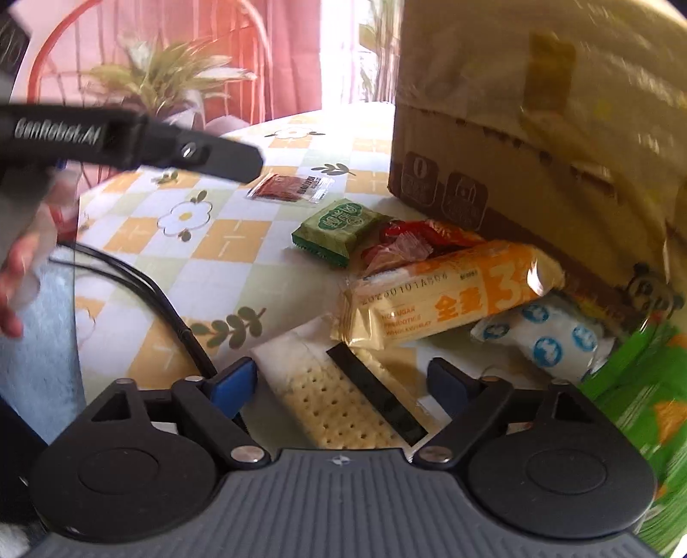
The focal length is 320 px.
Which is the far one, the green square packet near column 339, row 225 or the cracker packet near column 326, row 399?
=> the green square packet
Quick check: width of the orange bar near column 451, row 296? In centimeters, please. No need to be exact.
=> 4 centimeters
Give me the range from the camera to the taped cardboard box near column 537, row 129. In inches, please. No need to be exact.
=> 6 inches
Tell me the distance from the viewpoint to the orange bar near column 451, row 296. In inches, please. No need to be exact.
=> 6 inches
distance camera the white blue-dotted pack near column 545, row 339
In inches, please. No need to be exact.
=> 5 inches
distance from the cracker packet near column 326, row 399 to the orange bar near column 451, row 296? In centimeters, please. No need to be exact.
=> 7 centimeters
